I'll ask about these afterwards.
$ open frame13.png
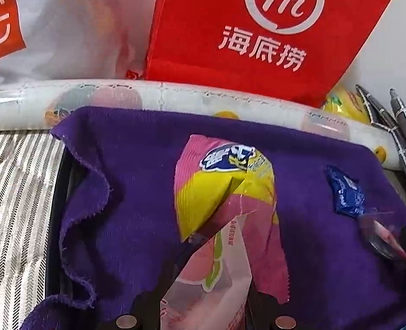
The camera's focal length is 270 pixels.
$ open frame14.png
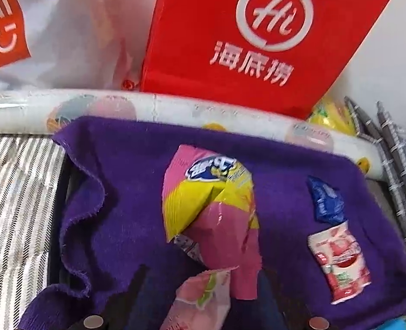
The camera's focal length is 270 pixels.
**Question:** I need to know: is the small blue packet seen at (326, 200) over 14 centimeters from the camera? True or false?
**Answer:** true

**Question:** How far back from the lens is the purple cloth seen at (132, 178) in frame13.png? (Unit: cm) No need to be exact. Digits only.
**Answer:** 20

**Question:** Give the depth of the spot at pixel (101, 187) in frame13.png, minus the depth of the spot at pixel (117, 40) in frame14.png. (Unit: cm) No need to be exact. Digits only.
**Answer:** -10

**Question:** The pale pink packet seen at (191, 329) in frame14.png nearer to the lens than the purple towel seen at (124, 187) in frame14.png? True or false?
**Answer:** true

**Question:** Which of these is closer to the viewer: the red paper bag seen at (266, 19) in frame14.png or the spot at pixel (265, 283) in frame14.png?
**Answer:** spot at pixel (265, 283) in frame14.png

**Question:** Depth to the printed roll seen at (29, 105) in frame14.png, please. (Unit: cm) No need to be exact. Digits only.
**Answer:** 20

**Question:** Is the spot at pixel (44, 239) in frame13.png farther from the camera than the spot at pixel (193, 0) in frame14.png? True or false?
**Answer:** false

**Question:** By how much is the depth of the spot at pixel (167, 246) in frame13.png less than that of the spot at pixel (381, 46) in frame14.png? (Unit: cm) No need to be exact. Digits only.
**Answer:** 23

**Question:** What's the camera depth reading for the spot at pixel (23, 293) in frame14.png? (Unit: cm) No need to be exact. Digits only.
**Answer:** 13

